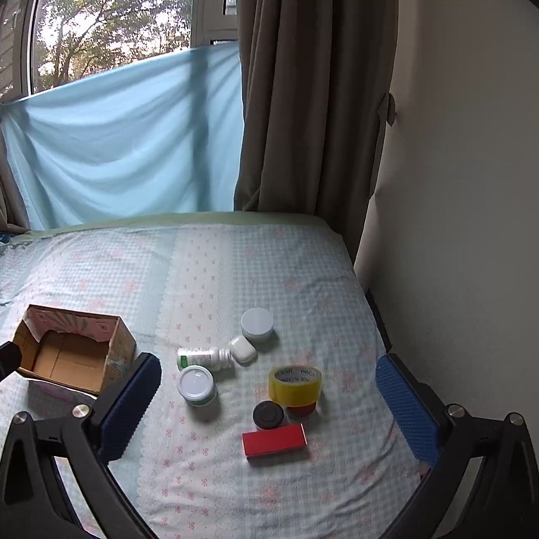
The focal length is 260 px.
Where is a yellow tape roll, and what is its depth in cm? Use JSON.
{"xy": [292, 384], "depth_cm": 38.9}
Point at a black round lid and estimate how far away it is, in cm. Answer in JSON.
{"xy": [267, 414], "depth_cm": 39.1}
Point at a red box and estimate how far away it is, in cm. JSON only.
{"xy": [283, 438], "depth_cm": 36.2}
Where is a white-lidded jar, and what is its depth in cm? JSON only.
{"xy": [196, 384], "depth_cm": 41.6}
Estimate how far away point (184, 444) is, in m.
0.376
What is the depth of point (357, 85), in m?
0.578
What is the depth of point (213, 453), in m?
0.370
